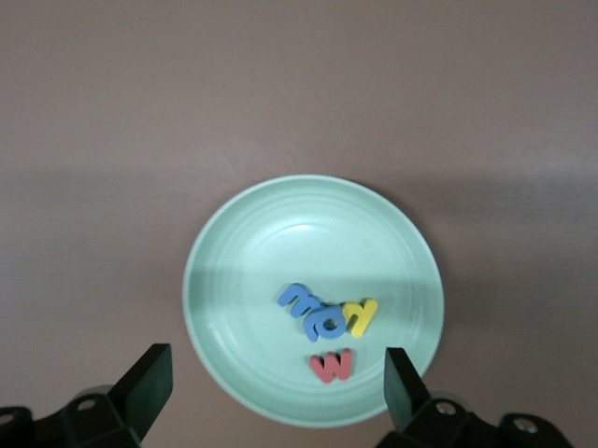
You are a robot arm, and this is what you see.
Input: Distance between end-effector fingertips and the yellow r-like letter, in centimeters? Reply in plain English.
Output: It measures 13.6 centimeters.
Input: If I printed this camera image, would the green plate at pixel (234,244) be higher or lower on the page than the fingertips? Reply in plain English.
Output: The green plate at pixel (234,244) is higher in the camera image.
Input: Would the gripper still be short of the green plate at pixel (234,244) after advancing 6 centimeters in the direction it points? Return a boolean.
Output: true
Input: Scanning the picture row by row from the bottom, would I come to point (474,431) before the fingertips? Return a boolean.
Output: True.
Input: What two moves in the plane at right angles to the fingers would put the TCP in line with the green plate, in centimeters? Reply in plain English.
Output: Translate 4.5 centimeters to the left and 3.7 centimeters up.
